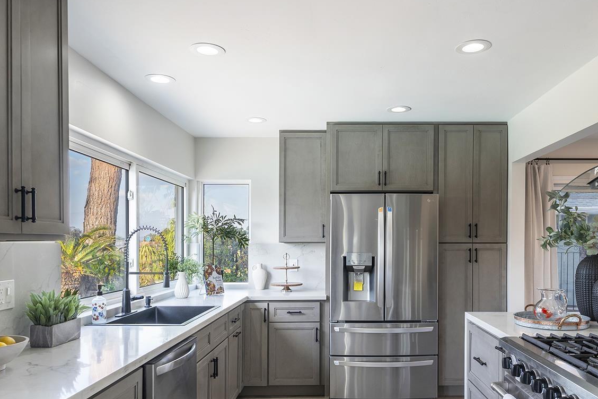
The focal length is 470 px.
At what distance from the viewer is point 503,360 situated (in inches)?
80.7

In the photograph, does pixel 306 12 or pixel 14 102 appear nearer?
pixel 14 102

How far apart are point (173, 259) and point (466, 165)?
275cm

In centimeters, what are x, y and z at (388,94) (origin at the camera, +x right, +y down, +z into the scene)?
(69, -77, 355)

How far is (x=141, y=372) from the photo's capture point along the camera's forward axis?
6.71ft

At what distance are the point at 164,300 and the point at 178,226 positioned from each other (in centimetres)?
112

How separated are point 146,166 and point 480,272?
3024 millimetres

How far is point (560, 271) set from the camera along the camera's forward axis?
181 inches

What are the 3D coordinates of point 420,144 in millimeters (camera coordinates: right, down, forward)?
(1127, -486, 4261)

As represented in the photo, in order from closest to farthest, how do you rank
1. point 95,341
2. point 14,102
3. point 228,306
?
point 14,102
point 95,341
point 228,306

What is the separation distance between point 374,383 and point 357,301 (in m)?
0.71

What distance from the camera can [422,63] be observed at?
290cm

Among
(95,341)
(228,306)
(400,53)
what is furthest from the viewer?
(228,306)

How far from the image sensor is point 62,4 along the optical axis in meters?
2.22

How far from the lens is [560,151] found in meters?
4.56

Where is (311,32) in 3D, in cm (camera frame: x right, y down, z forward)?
(9, -85, 254)

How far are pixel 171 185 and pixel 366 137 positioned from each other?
192 centimetres

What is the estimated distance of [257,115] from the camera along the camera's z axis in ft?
13.9

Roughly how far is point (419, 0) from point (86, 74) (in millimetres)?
2002

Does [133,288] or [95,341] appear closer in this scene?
[95,341]

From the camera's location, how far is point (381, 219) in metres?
4.00

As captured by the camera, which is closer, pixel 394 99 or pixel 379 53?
pixel 379 53

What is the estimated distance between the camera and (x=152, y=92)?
144 inches
